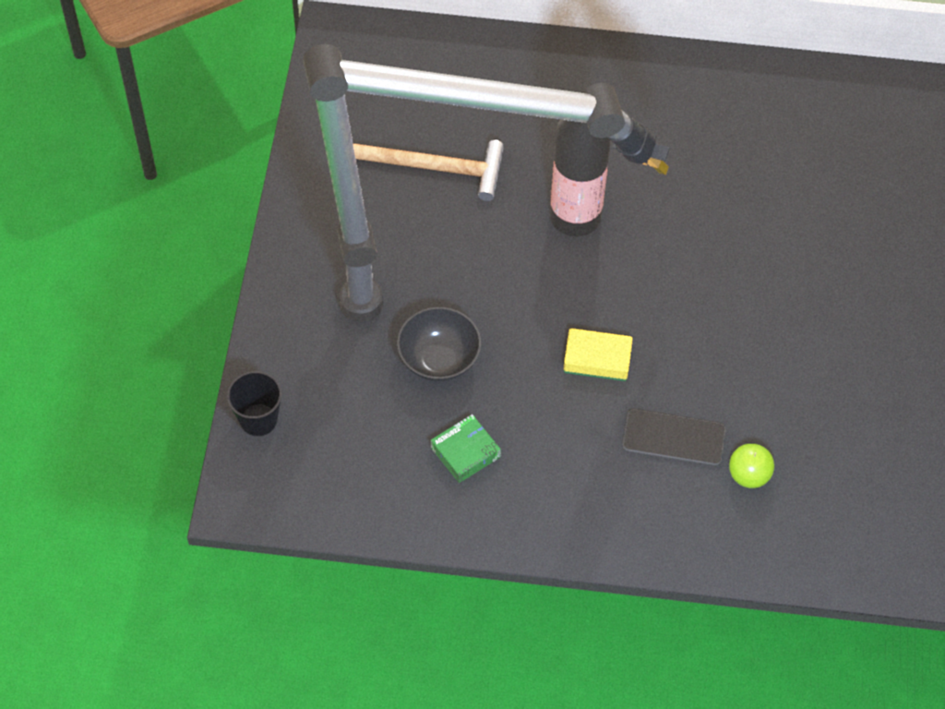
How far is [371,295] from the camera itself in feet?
10.164

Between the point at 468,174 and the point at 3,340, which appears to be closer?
the point at 468,174

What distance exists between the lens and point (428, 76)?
8.673 ft

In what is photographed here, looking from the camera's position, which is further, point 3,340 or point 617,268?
point 3,340

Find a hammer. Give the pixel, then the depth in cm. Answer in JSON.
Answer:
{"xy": [442, 163], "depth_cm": 326.3}

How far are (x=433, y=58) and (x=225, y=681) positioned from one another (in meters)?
1.195

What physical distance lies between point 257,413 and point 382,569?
0.689 meters

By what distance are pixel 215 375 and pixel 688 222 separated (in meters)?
1.100

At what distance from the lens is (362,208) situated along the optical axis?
2.889 meters

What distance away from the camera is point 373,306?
3.098 meters

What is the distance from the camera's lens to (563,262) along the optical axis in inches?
125.54

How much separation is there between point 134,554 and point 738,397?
4.105 feet

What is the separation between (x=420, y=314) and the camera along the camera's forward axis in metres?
3.077

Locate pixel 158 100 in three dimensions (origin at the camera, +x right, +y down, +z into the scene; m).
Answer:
(-0.691, -0.559, 4.192)

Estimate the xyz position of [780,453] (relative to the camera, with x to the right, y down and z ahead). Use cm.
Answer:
(48.5, 15.6, 300.7)

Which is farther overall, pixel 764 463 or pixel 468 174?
pixel 468 174

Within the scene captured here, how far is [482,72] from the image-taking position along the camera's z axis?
3.397 m

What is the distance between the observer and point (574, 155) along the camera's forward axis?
3027 millimetres

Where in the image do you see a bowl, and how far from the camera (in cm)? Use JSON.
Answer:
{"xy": [438, 343], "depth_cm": 309.9}
